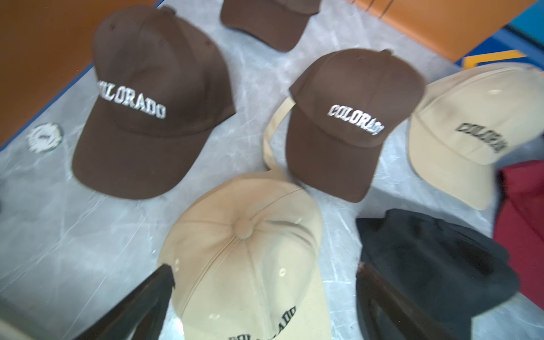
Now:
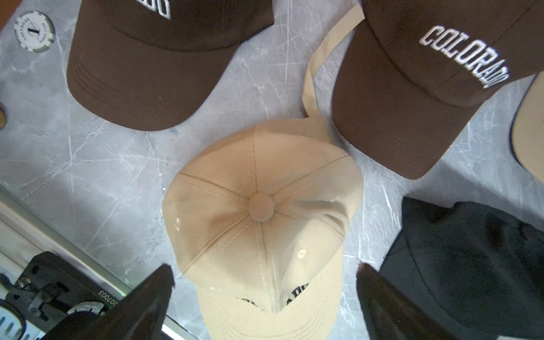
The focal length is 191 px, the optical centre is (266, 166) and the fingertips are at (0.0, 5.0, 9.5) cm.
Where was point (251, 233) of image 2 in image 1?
[239, 249]
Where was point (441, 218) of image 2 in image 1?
[380, 225]
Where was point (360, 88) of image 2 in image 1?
[303, 145]
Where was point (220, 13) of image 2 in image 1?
[199, 110]
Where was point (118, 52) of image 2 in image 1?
[121, 143]
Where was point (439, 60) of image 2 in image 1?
[341, 123]
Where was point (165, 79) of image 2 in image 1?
[158, 157]
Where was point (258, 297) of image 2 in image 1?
[252, 317]
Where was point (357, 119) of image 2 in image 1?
[305, 165]
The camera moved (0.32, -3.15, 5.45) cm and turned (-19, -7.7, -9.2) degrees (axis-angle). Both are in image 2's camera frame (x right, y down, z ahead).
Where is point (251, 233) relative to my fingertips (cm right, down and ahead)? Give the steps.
Same point in image 1: (239, 249)
Lens distortion: small
With the camera's turn undone = (239, 249) rotated by (19, 7.7, 9.2) degrees = (259, 178)
Parallax in y = 178 - 233 = -55 px
Pixels from centre = 178 - 166 = 12 px
Depth = (focal length · move down - pixels from centre · move ahead) / parallax = (191 · (-3.15) - 12 · 5.45) / (-55) = (-601.65 - 65.4) / (-55) = -667.05 / (-55) = 12.1 cm
Right of the camera ≈ -0.9 cm
Down from the camera ≈ 4.0 cm
Offset = (right, down, depth) - fingertips = (-0.9, 4.0, 12.1) - (0.0, 5.0, 9.5) = (-0.9, -1.0, 2.6) cm
Between the fingers? no
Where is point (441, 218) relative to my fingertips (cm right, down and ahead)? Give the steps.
Same point in image 1: (380, 225)
Lens distortion: small
With the camera's turn undone = (380, 225) rotated by (19, 7.7, 9.2) degrees = (403, 182)
Parallax in x = 403 - 441 = -38 px
Pixels from centre = 403 - 266 = 137 px
Depth = (focal length · move right - pixels from centre · move ahead) / parallax = (191 · 0.32 - 137 · 5.45) / (-38) = (61.12 - 746.65) / (-38) = -685.53 / (-38) = 18.0 cm
Right of the camera ≈ 16.6 cm
Down from the camera ≈ 4.6 cm
Offset = (right, down, depth) - fingertips = (16.6, 4.6, 18.0) - (0.0, 5.0, 9.5) = (16.6, -0.4, 8.5) cm
Between the fingers? no
